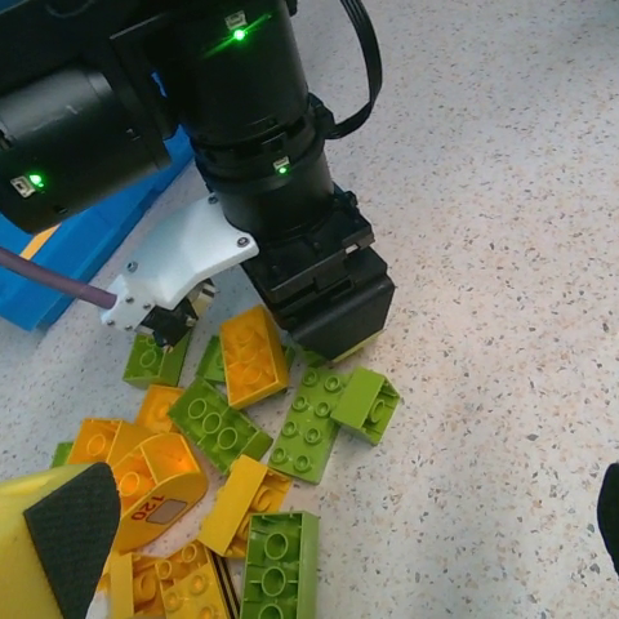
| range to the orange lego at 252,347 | 30.2 cm |
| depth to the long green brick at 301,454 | 27.9 cm |
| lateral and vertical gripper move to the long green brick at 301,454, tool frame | 3.2 cm to the left, 12.6 cm down |
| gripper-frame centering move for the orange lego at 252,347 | 6.4 cm to the left, 8.5 cm down |
